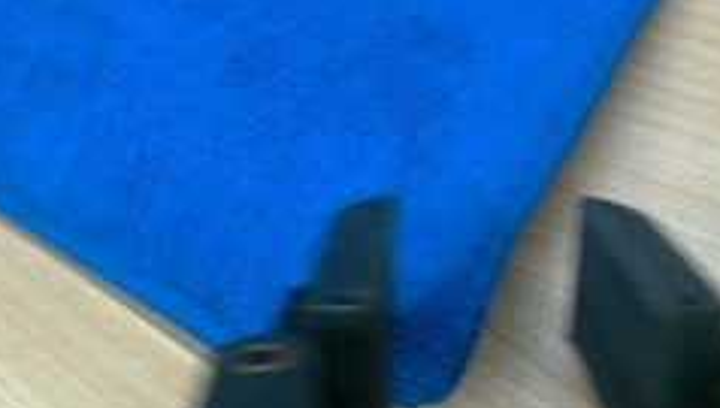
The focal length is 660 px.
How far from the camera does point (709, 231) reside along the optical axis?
0.416 ft

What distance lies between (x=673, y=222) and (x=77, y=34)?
17.3cm

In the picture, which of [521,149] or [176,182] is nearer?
[521,149]

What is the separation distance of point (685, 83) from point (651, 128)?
0.044 feet

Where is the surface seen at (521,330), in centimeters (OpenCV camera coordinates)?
(3.3, 2.6, 13.1)

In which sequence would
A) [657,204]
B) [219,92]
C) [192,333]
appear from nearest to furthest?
[657,204], [192,333], [219,92]

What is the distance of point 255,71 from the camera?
0.175 metres

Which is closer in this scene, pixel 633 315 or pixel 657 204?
pixel 633 315

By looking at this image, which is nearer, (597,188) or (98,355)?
(597,188)

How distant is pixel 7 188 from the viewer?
189 millimetres

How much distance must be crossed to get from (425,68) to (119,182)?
8.3cm

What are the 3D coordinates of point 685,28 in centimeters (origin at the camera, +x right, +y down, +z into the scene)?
(7.5, -4.1, 14.5)

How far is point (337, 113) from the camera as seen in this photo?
0.162m

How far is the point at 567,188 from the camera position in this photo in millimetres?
136

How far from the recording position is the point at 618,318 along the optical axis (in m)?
0.077

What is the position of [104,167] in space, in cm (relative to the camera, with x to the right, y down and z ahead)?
(-6.6, -0.9, 17.8)

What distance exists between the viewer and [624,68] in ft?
0.473

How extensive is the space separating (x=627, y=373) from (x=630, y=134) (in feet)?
0.262

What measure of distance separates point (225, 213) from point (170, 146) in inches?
1.09

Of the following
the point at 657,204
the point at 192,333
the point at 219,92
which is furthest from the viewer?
the point at 219,92

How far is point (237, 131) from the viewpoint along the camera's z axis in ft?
0.556

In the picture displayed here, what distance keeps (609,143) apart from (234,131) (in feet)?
0.299

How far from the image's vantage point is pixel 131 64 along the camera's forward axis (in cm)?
19.0
